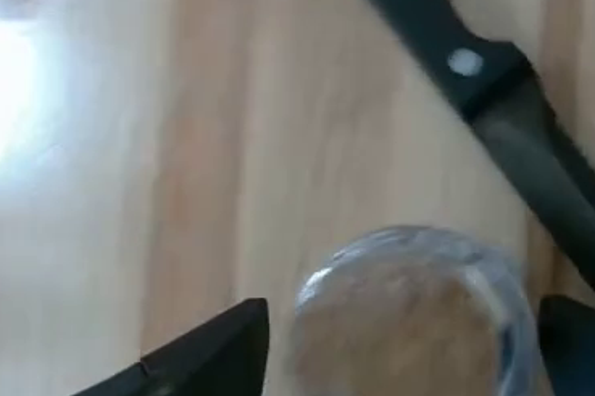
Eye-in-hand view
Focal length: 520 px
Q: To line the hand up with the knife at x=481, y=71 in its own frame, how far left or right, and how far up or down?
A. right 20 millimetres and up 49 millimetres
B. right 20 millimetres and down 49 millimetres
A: A
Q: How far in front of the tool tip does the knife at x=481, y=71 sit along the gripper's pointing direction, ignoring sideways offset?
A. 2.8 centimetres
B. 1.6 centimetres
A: A
